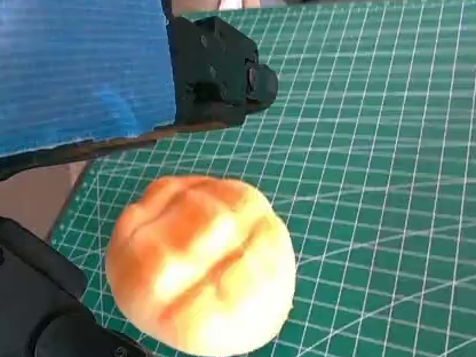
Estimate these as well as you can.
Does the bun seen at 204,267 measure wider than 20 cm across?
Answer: Nope
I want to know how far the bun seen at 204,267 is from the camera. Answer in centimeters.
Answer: 15.9 cm
